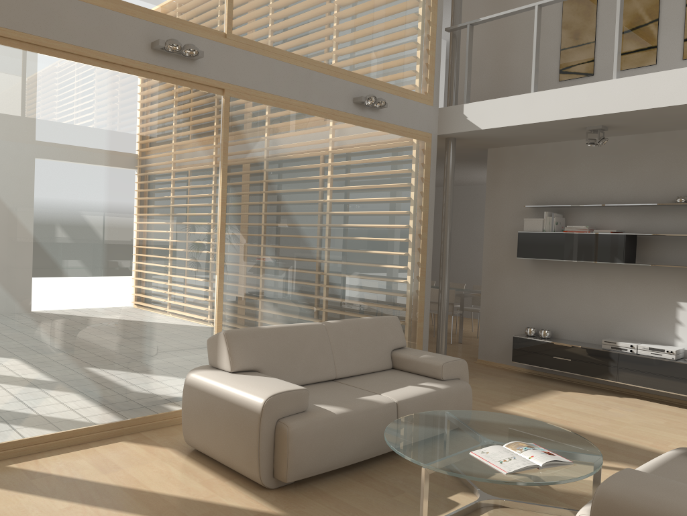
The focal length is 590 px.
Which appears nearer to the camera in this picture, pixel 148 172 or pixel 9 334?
pixel 9 334

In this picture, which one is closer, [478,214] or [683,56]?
[683,56]

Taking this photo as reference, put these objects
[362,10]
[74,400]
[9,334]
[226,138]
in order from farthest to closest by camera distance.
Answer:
[362,10] → [226,138] → [74,400] → [9,334]

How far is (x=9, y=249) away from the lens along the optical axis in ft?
12.4

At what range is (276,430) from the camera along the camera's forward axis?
11.4 ft

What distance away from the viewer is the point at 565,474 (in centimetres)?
294

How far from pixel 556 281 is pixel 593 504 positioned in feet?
15.8

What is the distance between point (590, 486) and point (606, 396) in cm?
257

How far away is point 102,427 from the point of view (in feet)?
13.9

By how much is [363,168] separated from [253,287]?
171 centimetres

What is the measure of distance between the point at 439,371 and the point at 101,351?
2.49 meters

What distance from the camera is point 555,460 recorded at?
3049mm

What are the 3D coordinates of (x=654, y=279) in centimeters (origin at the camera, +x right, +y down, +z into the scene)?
(316, 22, 606)

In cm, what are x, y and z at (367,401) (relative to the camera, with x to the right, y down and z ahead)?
(16, 95, 394)

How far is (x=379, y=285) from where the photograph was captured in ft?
20.2

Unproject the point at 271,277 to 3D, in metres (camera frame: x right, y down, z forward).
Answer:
(-0.63, 0.17, 5.18)

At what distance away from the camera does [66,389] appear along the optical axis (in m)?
4.05

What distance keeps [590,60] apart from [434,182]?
7.05ft

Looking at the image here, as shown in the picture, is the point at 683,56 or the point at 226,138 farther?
the point at 683,56

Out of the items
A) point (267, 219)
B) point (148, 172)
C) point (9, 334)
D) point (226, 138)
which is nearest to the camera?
point (9, 334)

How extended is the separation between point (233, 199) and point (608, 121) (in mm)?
3593

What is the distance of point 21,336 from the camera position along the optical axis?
3.84m

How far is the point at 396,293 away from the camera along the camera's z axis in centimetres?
633
